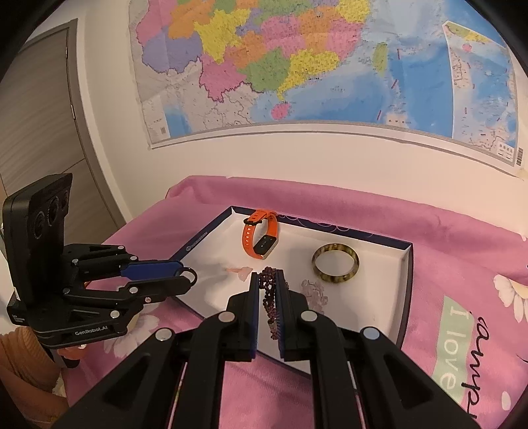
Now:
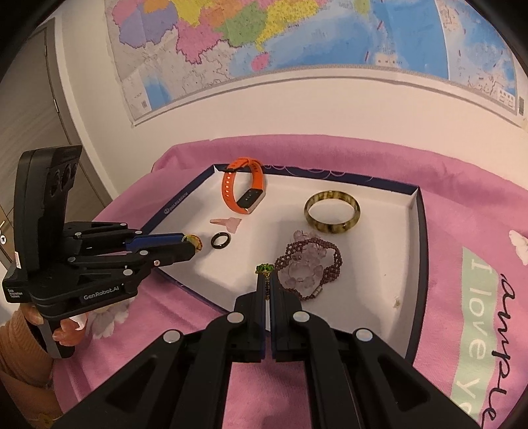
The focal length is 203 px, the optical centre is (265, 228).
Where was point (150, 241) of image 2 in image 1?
moved
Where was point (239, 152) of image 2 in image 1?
[256, 195]
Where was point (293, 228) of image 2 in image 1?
[302, 277]
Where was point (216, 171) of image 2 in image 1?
[233, 212]
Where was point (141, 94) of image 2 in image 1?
[160, 120]
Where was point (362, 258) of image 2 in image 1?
[356, 305]
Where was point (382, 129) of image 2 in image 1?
[386, 184]
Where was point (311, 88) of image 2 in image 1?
[325, 142]
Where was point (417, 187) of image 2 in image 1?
[411, 244]
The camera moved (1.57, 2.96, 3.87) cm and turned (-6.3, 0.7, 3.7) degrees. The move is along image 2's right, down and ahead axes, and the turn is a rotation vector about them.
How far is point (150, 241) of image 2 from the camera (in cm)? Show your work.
In image 1: it moved, so can't triangulate
Depth by eye ≈ 16.4 cm
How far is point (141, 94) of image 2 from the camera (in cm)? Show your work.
In image 1: (160, 120)
Lens distortion: too large to triangulate
Depth by eye ≈ 39.3 cm
